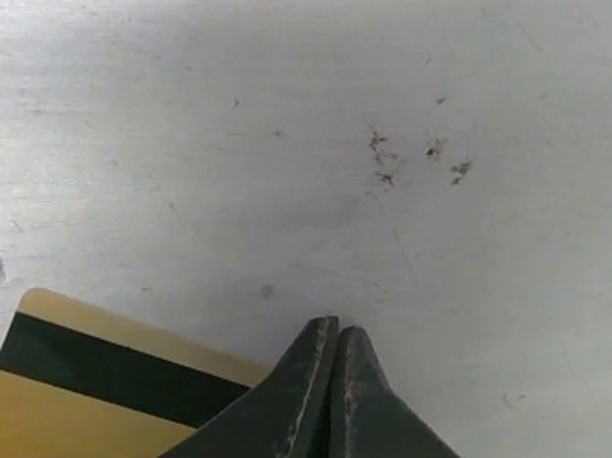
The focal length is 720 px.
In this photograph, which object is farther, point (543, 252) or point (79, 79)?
point (543, 252)

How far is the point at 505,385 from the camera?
162 millimetres

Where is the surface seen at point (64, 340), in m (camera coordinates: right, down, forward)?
(-0.046, 0.022, 0.142)

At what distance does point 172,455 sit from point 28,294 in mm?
69

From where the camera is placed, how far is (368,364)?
0.381 feet

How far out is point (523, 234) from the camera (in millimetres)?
152

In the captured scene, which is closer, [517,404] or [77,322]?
[77,322]

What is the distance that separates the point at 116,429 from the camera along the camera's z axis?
5.86 inches

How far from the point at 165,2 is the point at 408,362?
0.087m

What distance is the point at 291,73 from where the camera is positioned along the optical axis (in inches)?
5.30

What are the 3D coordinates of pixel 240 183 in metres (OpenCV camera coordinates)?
(-0.012, -0.009, 0.139)

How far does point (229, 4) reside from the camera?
12.9 cm

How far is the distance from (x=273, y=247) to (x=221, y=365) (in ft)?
0.090

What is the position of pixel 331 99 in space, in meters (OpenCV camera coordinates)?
(0.005, -0.024, 0.137)

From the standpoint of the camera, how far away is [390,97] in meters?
0.139

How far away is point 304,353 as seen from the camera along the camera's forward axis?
4.80 inches

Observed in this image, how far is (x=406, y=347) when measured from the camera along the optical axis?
0.509ft

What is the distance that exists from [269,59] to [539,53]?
2.12 inches

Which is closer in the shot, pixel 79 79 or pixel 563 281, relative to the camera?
pixel 79 79

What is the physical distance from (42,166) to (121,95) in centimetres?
1.9

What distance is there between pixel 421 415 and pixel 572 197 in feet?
0.193
